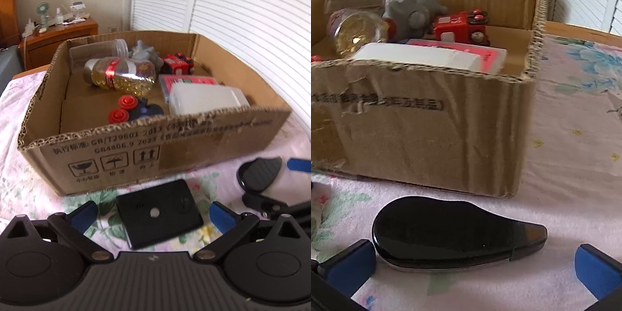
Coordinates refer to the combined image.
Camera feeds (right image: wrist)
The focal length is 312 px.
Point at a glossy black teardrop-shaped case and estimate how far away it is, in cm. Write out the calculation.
Position in the image: (453, 231)
Edge pixels: (371, 230), (546, 240)
Span in pixels = sqrt((546 - 371)**2 + (240 - 230)**2) = 175 px
True span ~ 8.5 cm
Depth = focal length * true span / span in pixels = 312 * 8.5 / 175 = 15.2 cm
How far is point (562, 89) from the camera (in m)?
0.259
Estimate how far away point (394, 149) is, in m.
0.156
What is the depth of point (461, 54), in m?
0.178
